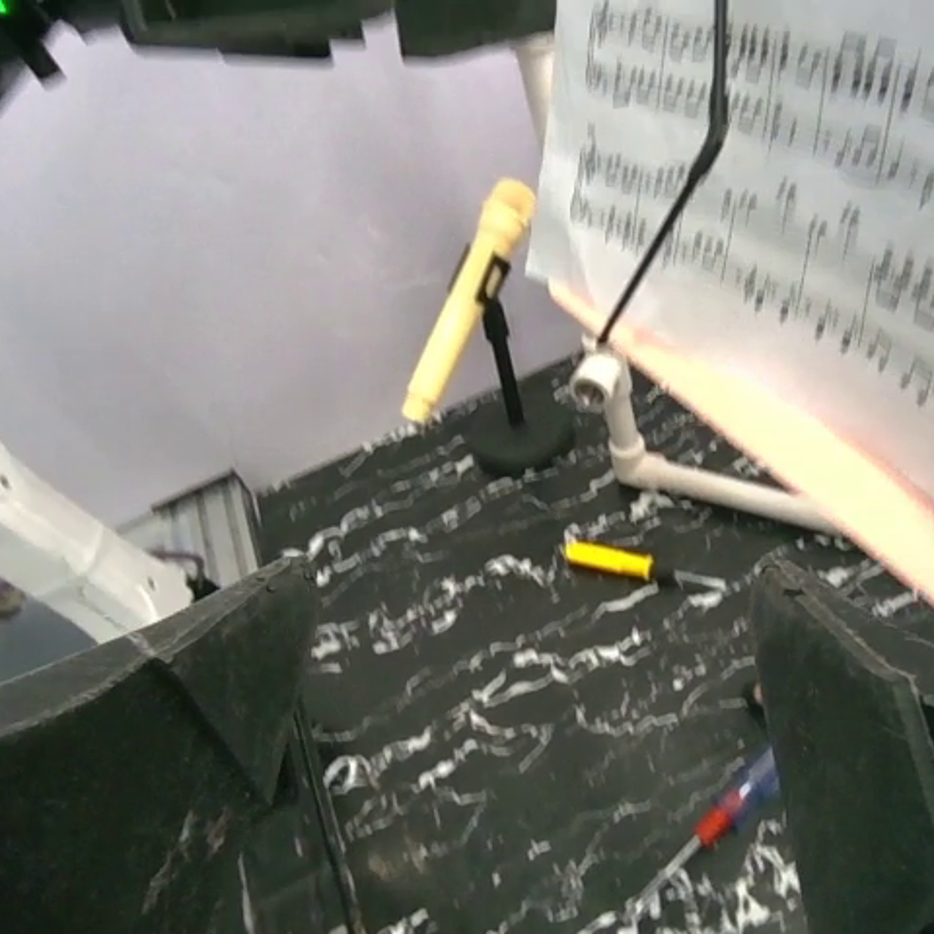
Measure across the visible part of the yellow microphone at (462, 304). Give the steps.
Real size ≈ 23.2 cm
Endpoints: (409, 416), (521, 184)
Apparent size = sqrt((521 - 409)^2 + (416 - 184)^2) = 258 px
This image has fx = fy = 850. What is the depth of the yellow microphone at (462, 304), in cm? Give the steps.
Distance = focal length * real size / apparent size = 850 * 23.2 / 258 = 76.4 cm
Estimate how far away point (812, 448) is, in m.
0.221
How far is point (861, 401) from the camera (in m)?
0.212
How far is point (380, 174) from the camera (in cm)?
80.7
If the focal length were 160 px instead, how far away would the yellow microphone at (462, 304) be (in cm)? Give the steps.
Distance = focal length * real size / apparent size = 160 * 23.2 / 258 = 14.4 cm
